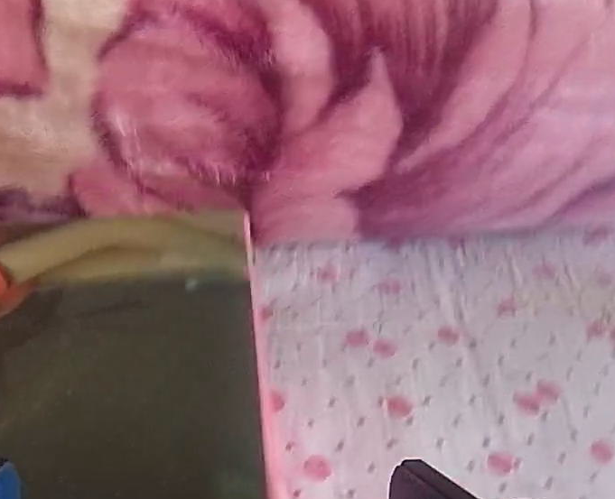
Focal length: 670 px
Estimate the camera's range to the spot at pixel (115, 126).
14.1 in
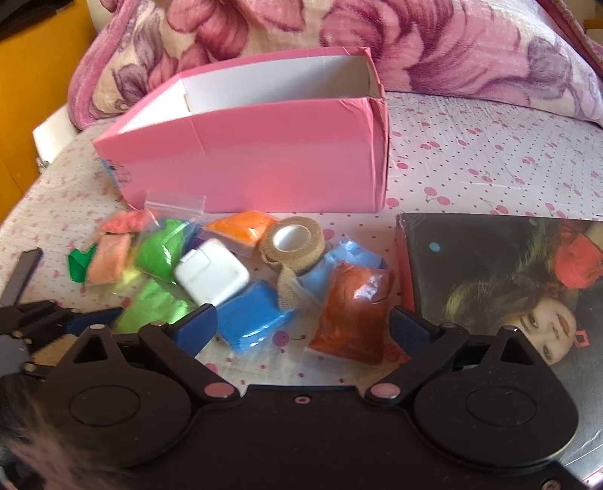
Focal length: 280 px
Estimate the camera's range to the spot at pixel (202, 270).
7.6 in
